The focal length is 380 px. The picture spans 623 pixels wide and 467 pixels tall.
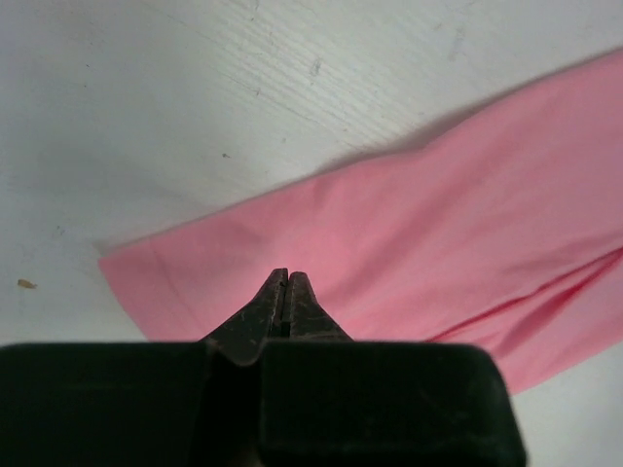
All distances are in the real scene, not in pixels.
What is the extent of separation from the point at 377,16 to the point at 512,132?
95 millimetres

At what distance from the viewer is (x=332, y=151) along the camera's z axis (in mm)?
175

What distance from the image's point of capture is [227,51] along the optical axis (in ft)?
0.483

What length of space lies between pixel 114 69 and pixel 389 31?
11.1 centimetres

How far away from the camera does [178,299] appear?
18.6cm

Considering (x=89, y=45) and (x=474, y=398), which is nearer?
(x=474, y=398)

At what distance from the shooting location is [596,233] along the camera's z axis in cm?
24.3

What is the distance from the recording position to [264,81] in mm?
155

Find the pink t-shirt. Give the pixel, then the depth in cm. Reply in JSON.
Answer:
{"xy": [438, 234], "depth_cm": 21.1}

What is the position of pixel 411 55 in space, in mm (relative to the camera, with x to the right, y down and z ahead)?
(47, -80, 166)

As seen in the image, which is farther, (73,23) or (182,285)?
(182,285)

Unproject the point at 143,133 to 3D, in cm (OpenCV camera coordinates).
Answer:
(-6.4, -4.1, 15.1)

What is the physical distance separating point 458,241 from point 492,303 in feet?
0.195

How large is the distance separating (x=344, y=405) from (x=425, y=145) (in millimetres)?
175

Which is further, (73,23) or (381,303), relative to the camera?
(381,303)

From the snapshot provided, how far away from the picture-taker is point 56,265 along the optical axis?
0.164m

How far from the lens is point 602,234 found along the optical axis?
0.244 m

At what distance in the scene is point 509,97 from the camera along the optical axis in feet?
0.615
